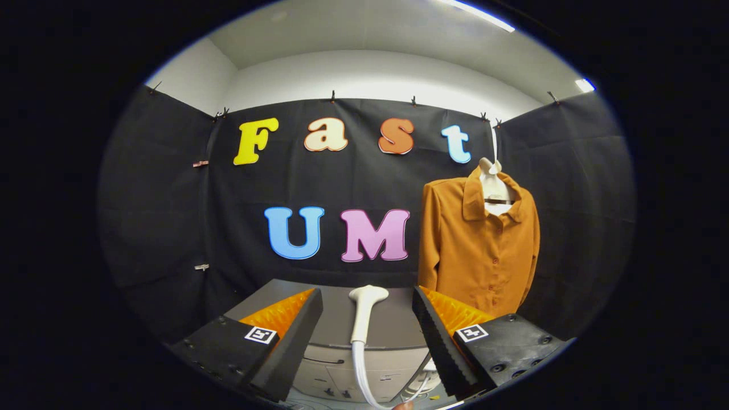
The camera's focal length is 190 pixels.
[request] Quick one: depth of the spot at pixel 375,281? [millimeters] Roughly is fine. Number only.
[reply] 963
[request] how far away is the spot at pixel 290,89 from the camera in this shot
[millimeters] Roughly is fine. Number only.
[reply] 886
[request] Between the spot at pixel 491,293 and the spot at pixel 425,98, which is further from where the shot was taken?
[reply] spot at pixel 425,98
[request] What depth does the camera see the spot at pixel 297,189 at? [millimeters] Roughly is fine. Number only.
[reply] 892
[request] Find the distance between the spot at pixel 410,274 and the camera. [millimeters] Roughly is fine. Number only.
[reply] 981
